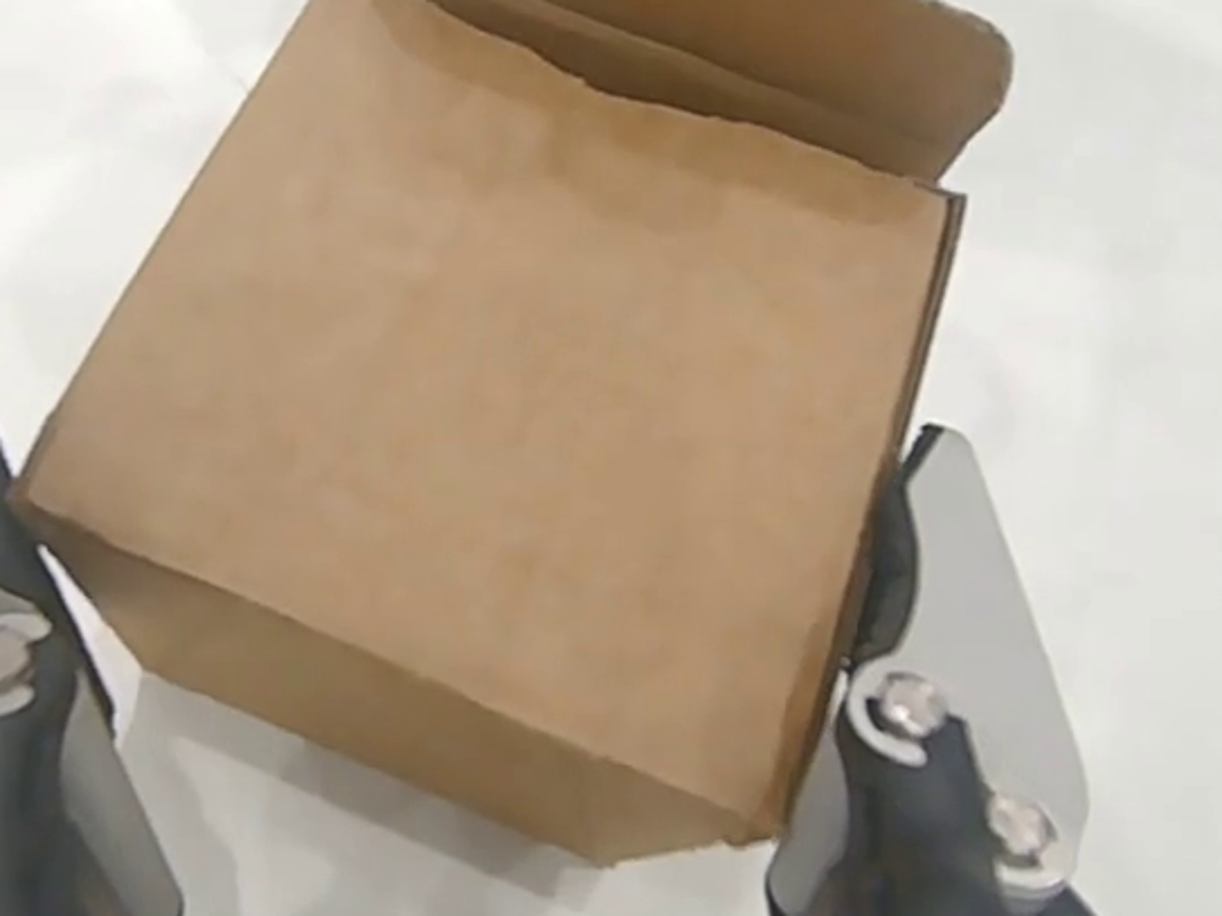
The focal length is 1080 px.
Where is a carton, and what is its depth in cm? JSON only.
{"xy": [514, 435], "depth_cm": 10.5}
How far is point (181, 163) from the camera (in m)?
0.236
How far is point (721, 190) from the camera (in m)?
0.126
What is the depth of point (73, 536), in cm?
10.0
